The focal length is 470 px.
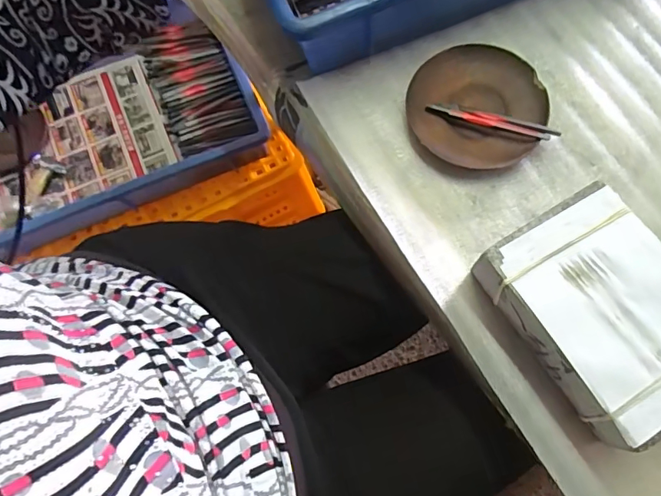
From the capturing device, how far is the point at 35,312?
249 mm

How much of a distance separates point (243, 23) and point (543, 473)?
82.0 centimetres

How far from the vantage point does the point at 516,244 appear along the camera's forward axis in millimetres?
293

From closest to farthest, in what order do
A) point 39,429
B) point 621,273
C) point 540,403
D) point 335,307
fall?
point 39,429
point 621,273
point 540,403
point 335,307

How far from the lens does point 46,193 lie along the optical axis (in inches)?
29.73

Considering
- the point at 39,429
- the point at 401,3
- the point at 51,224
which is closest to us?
the point at 39,429

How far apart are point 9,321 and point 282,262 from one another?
0.675ft

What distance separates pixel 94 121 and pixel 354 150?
1.873 ft

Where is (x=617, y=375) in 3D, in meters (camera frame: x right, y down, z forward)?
(0.172, 0.077, 0.261)

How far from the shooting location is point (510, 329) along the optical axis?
13.17 inches

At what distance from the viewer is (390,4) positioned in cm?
35.3

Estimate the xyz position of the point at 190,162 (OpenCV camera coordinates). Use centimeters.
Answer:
(-17.8, -11.4, 65.8)

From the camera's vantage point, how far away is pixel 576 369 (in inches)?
10.59

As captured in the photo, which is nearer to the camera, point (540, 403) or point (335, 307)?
point (540, 403)

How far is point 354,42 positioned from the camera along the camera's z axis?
1.272ft

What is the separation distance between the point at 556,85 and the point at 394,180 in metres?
0.17

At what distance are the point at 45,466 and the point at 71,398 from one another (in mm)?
31

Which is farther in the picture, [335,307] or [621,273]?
[335,307]

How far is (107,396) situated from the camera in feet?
0.82

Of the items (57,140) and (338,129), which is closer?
(338,129)

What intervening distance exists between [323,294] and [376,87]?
18.7 cm

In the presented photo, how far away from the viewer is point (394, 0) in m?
0.35

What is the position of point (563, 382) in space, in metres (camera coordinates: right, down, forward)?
(0.156, 0.090, 0.296)
